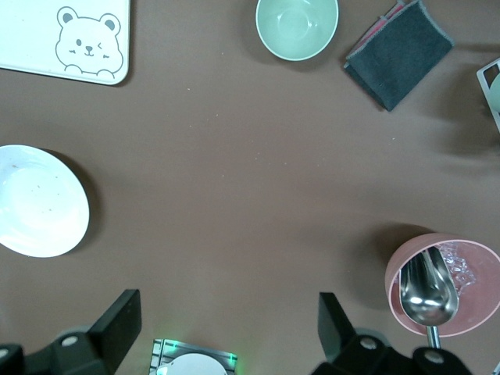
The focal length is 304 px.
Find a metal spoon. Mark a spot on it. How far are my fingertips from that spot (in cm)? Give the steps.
Where the fingertips would meet: pixel (231, 299), depth ≈ 16.4 cm
Metal spoon: pixel (428, 290), depth ≈ 55.4 cm
Ahead = object depth − fingertip depth = 55.4 − 16.4 = 39.0 cm
Right of the fingertips ≈ 33.7 cm
Down from the fingertips ≈ 12.9 cm
Distance = √(ahead² + right² + down²) = √(39.0² + 33.7² + 12.9²) = 53.1 cm
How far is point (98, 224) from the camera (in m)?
0.611
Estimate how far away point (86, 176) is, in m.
0.581
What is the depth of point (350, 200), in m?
0.574
